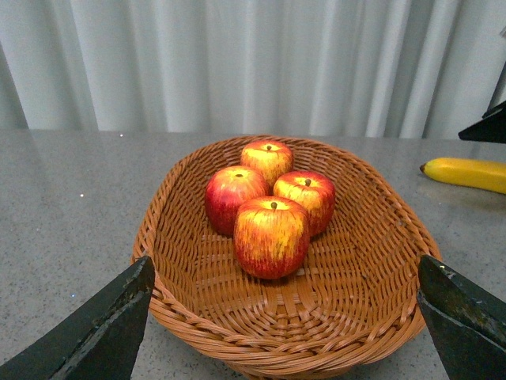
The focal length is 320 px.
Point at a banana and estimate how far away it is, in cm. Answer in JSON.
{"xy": [484, 174], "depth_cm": 44.9}
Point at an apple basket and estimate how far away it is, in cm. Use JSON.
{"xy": [340, 314], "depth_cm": 24.9}
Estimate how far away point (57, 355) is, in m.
0.061
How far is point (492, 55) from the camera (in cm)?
57.9
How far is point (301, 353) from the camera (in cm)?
15.9
